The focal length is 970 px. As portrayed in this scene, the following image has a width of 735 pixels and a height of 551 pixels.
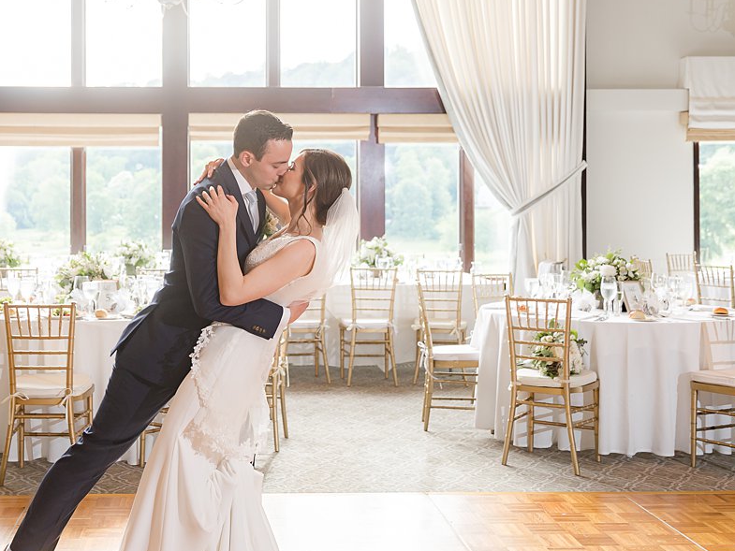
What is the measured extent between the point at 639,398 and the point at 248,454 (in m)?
3.49

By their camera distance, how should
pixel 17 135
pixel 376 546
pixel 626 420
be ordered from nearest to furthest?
pixel 376 546, pixel 626 420, pixel 17 135

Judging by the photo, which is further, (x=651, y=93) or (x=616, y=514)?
(x=651, y=93)

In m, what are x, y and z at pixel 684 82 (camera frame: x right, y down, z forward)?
(3.41, -2.10, 11.19)

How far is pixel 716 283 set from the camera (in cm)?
954

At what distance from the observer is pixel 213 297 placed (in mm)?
2907

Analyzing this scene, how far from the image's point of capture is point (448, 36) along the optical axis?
1076 centimetres

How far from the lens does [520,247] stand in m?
10.9

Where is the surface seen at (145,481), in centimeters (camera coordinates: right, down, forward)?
(-70, 65, 300)

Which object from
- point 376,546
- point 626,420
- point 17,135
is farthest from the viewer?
point 17,135

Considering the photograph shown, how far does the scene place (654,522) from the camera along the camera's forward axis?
15.4 ft

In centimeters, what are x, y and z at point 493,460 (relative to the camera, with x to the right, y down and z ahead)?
(73, 109, 588)

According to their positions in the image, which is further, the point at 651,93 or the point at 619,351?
the point at 651,93

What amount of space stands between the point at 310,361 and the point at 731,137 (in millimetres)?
5396

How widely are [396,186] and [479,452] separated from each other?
553 centimetres

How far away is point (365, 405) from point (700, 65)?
605 centimetres

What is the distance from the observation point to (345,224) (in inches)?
118

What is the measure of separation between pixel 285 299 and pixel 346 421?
396cm

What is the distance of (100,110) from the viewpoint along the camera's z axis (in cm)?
1045

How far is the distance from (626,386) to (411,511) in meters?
1.85

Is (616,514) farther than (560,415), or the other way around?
(560,415)

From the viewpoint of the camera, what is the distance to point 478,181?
445 inches

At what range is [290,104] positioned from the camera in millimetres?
10685
